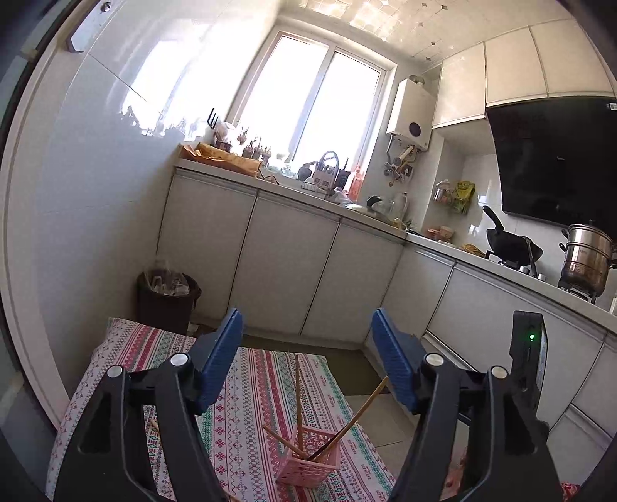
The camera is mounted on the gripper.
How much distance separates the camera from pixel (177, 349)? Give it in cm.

About 47 cm

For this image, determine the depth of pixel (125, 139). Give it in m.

About 0.41 m

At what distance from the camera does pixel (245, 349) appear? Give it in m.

About 0.58 m

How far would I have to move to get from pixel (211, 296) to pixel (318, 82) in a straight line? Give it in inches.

About 65 in

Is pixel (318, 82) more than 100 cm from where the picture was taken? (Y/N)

Y

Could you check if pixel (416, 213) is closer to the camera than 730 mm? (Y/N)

N

